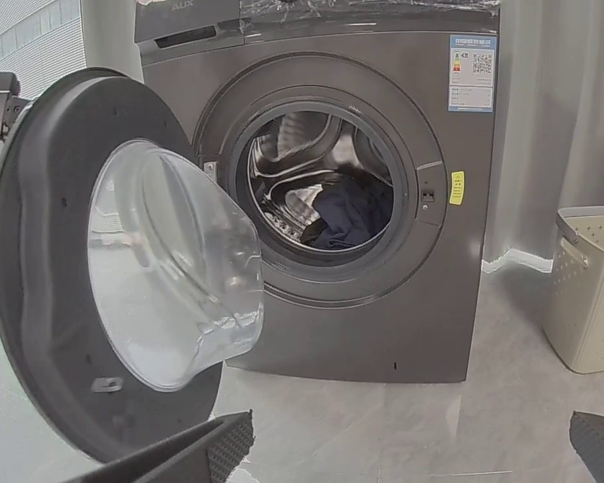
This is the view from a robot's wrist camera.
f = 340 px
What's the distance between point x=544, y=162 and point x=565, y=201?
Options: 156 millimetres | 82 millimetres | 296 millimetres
156 millimetres
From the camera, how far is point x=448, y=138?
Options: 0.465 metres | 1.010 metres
0.465 metres
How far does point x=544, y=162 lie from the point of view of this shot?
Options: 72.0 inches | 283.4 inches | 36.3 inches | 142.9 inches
36.3 inches
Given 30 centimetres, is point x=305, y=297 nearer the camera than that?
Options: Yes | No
No
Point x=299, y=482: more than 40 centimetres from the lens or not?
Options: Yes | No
Yes
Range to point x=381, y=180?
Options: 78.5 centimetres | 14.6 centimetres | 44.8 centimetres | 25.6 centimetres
78.5 centimetres
